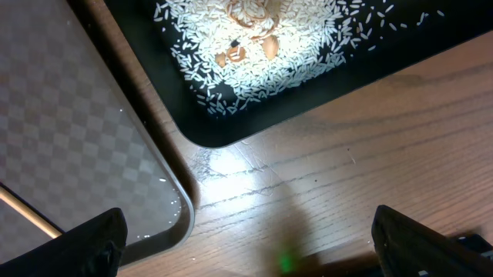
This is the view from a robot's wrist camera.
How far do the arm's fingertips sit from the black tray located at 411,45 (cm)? 17.8
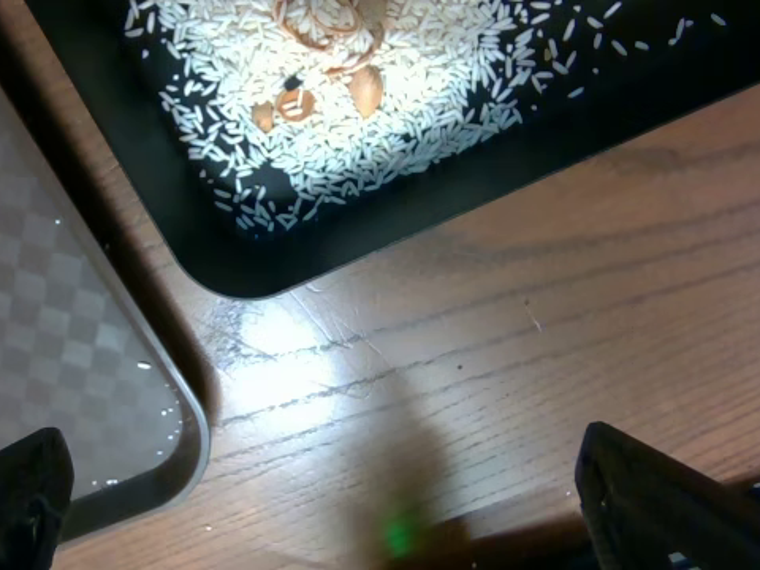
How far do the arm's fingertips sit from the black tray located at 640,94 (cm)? 17.3
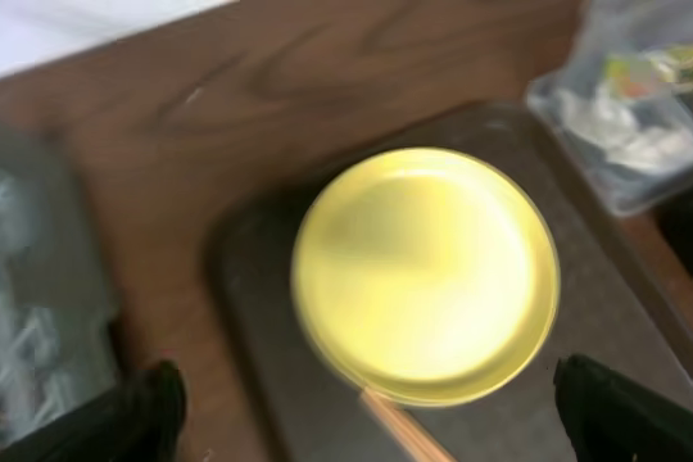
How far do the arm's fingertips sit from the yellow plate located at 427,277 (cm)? 22.4
